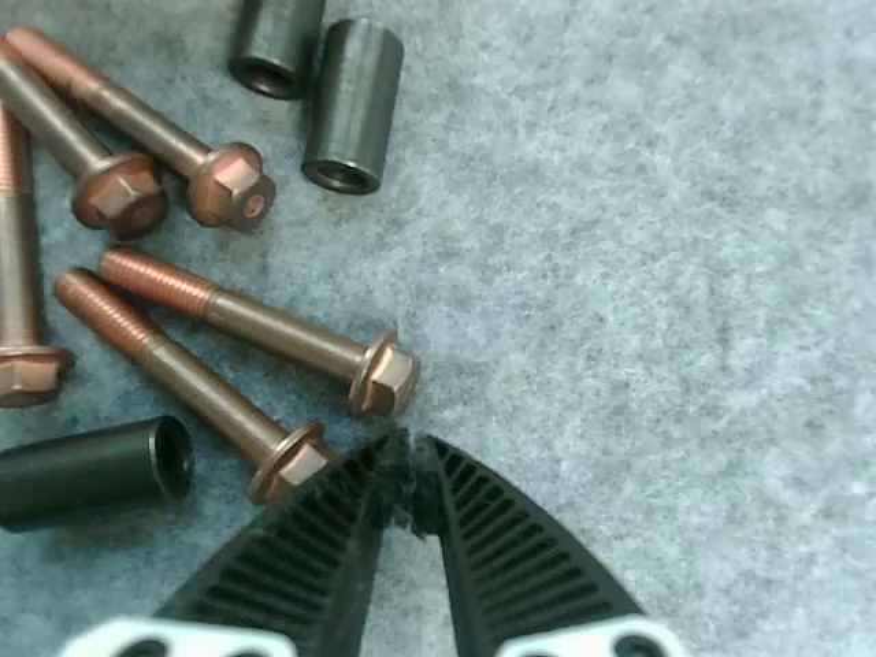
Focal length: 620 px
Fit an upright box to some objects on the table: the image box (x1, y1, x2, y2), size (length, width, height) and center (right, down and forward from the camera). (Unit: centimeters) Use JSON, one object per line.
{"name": "copper flange bolt", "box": [100, 248, 420, 417], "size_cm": [7.2, 1.7, 1.6], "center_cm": [-3.9, 0.1, 13.2]}
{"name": "copper flange bolt", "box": [7, 27, 275, 230], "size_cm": [7.3, 1.8, 1.6], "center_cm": [-6.9, -4.4, 13.9]}

